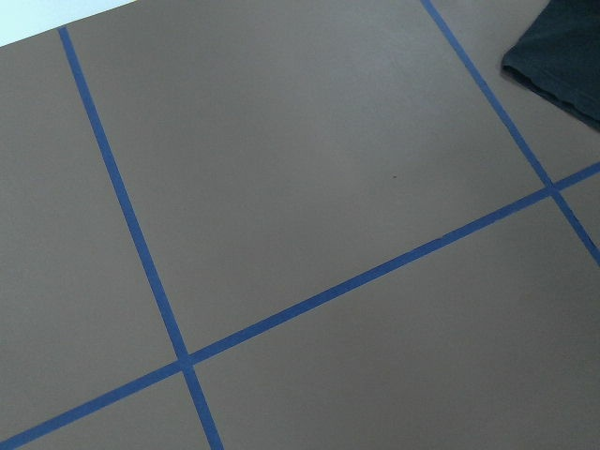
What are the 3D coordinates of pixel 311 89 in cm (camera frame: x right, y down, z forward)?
(1.2, -15.2, 47.9)

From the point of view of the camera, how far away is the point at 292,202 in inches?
17.30

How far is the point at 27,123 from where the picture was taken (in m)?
0.457

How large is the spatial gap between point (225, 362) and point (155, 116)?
264mm

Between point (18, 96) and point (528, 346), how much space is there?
0.576 m

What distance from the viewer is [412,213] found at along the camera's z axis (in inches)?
17.32

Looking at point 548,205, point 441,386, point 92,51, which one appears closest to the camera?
point 441,386

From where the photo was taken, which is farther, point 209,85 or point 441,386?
point 209,85

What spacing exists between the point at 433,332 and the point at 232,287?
19.3 centimetres

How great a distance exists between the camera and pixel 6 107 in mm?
462

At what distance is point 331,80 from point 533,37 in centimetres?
24.6

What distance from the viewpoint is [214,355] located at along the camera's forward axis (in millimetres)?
394

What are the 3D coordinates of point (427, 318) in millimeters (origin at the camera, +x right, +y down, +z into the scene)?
(120, 85, 409)

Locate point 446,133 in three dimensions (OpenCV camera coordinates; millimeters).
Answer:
(157, -101, 468)

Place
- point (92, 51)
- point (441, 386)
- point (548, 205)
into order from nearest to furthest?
point (441, 386), point (548, 205), point (92, 51)

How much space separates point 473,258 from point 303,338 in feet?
0.605

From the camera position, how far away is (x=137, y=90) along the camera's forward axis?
1.550 ft

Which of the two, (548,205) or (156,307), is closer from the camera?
(156,307)

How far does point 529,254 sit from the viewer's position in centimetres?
43.0

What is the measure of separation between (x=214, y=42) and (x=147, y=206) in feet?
0.673

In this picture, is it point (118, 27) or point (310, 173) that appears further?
point (118, 27)

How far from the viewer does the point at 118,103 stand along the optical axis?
467 millimetres

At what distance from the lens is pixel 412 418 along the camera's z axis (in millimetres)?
383
